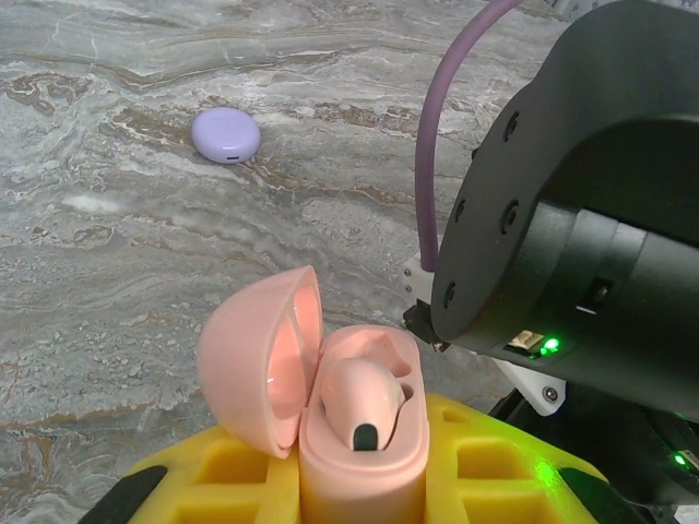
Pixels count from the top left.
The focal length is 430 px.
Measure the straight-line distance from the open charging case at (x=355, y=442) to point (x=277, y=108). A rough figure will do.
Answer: 35 centimeters
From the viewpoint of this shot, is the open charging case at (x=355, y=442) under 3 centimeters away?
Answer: no
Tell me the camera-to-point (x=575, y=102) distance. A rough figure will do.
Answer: 6 centimeters
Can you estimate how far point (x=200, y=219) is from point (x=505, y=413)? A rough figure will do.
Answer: 22 centimeters
